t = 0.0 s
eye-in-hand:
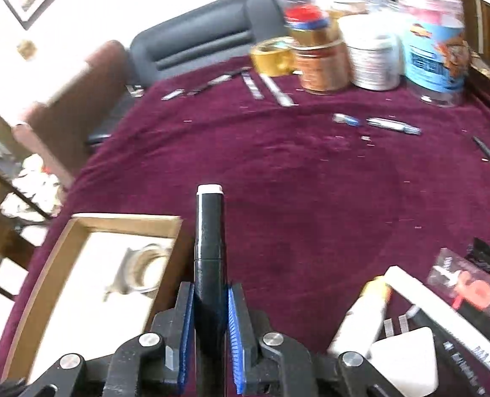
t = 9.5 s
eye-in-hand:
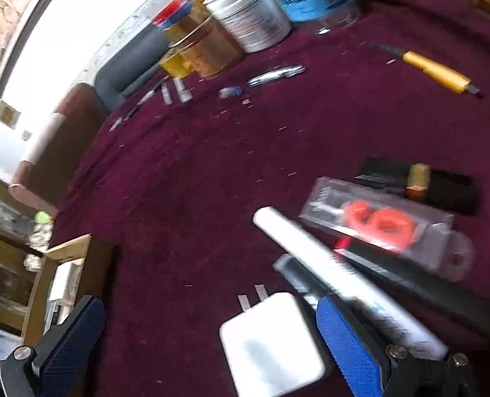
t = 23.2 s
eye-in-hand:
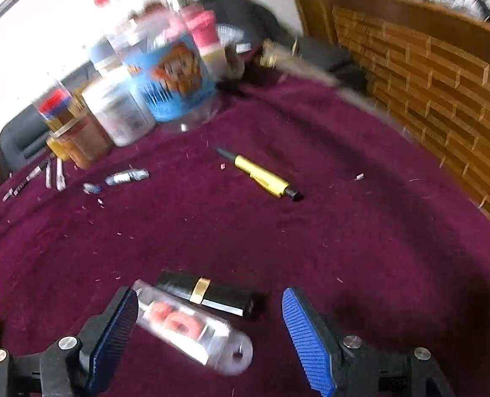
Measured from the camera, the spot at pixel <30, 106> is 113.2 centimetres away.
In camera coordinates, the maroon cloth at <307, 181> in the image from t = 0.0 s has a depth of 27.8 centimetres.
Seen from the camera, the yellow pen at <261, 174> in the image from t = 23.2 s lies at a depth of 23.8 centimetres.
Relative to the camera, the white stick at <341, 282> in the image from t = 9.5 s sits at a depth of 12.3 centimetres.
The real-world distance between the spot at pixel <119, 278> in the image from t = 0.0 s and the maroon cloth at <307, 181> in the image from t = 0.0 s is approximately 22.6 centimetres.
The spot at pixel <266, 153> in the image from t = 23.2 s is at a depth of 26.3 centimetres.
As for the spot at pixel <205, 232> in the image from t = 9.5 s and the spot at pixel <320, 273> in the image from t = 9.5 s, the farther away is the spot at pixel <205, 232> in the image from t = 9.5 s.
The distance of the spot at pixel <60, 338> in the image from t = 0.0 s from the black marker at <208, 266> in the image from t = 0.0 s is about 28.3 centimetres.
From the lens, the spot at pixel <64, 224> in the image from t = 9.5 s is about 46.2 centimetres away.
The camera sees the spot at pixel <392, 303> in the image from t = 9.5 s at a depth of 10.1 centimetres.
